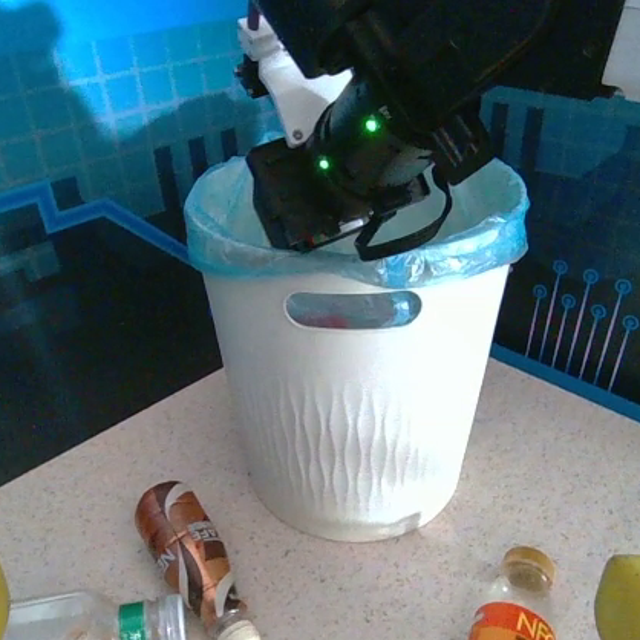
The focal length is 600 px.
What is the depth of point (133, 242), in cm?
64.2
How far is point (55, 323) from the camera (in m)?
0.616
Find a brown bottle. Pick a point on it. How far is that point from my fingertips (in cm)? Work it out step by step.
Where the fingertips would meet: at (297, 585), depth ~ 9.3 cm
Brown bottle: at (182, 539), depth ~ 49.9 cm
Forward = object depth - fingertip depth = 49.9 - 9.3 = 40.6 cm
Right of the fingertips ~ -9.0 cm
Down from the fingertips ~ 11.1 cm
Distance = sqrt(forward**2 + right**2 + down**2) = sqrt(40.6**2 + (-9.0)**2 + 11.1**2) = 43.0 cm
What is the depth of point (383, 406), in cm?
44.4
